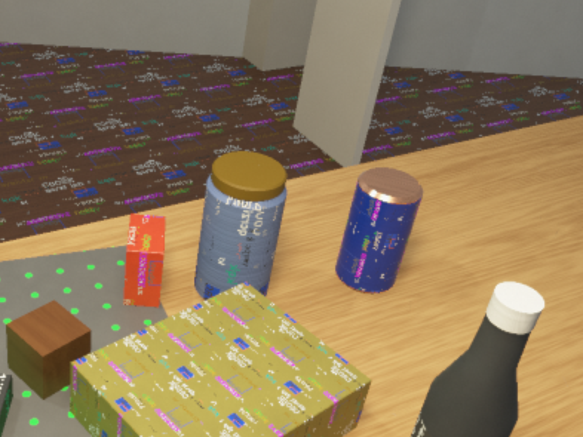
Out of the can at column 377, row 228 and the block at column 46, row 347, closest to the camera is the block.
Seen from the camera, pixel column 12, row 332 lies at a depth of 669 millimetres.
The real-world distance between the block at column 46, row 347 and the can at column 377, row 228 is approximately 353 millimetres.
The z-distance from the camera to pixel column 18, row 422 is 651 millimetres.
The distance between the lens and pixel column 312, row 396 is 658 millimetres.
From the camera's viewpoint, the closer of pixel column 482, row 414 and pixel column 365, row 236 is pixel column 482, row 414.
